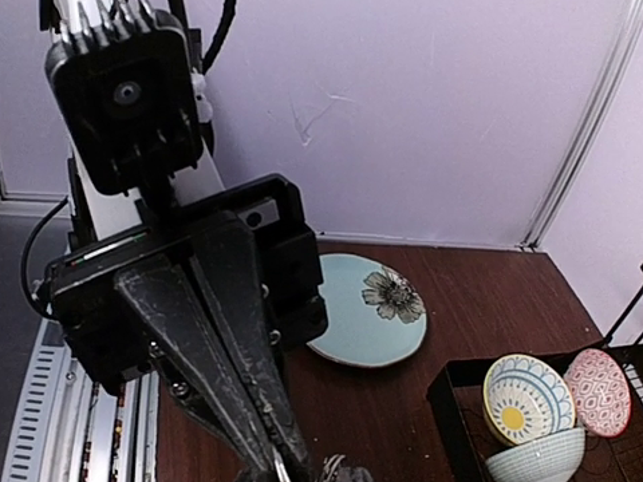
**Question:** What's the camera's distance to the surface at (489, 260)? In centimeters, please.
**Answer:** Maybe 77.1 centimetres.

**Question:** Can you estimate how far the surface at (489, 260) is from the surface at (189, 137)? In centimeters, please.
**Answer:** Somewhere around 73.4 centimetres.

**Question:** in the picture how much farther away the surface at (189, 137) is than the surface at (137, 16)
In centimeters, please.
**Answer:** Approximately 2.8 centimetres.

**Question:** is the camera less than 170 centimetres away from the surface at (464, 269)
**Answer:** Yes.

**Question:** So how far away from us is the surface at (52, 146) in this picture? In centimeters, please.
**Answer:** 59.9 centimetres or so.

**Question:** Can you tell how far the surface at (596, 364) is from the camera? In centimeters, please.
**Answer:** That's 51.1 centimetres.

